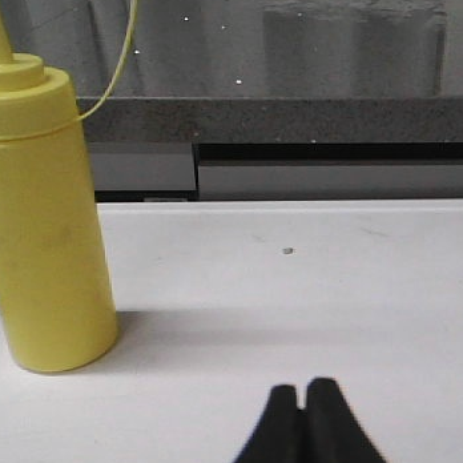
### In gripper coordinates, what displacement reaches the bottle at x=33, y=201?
left 139 millimetres; down 20 millimetres; forward 217 millimetres

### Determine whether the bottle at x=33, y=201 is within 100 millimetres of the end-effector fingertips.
no

